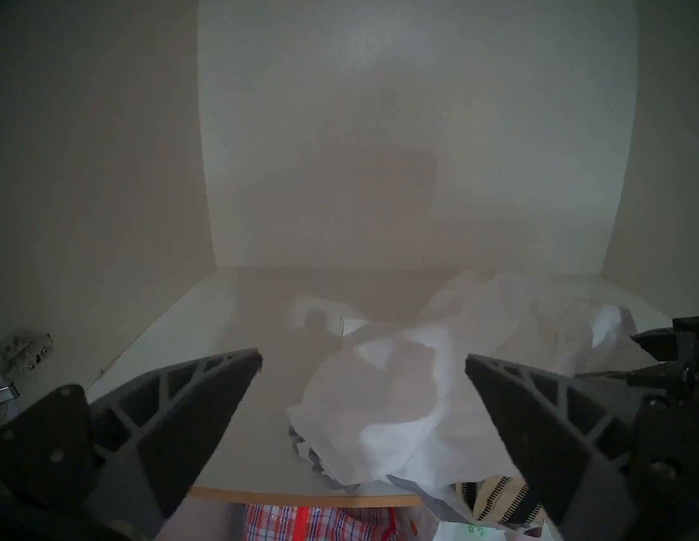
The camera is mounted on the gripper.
(1) Which of these two is further from the camera: the spot at (230, 314), the spot at (470, 137)?
Solution: spot at (470, 137)
(2) Could you check which is nearer to the camera, the spot at (486, 203) or the spot at (126, 345)?
Solution: spot at (126, 345)
(3) How far do you reckon the spot at (198, 127) is from the spot at (230, 314) (m)? Leave out the unit.
Solution: 0.386
(4) Quick one: depth of the spot at (436, 9) (m)? Leave out the unit.
Solution: 0.519
(5) Compute the norm of the vector from the spot at (436, 9) to the spot at (470, 137). Answer in m. Leave out the unit.
Solution: 0.260
(6) Estimate the distance from the camera to the spot at (198, 127). Answer in m. Leave out the unit.
Solution: 0.597
